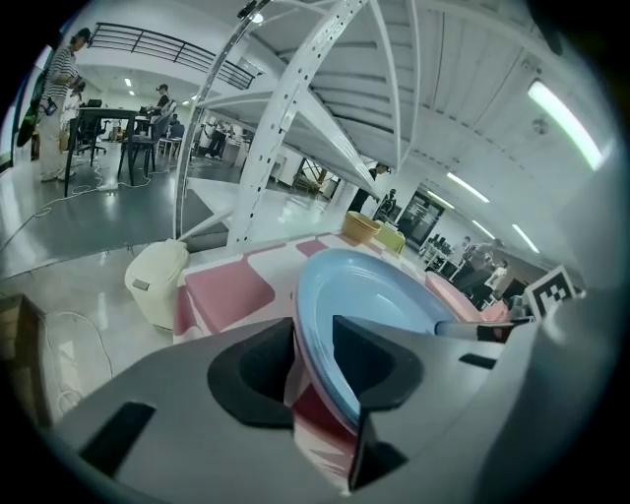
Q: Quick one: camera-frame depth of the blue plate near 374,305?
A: 160 mm from the camera.
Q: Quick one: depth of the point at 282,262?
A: 195 mm from the camera.
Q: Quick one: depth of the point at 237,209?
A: 280 mm from the camera.
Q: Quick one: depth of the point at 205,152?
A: 3321 mm from the camera.
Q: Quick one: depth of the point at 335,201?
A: 2184 mm from the camera.
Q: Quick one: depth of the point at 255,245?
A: 373 mm from the camera.
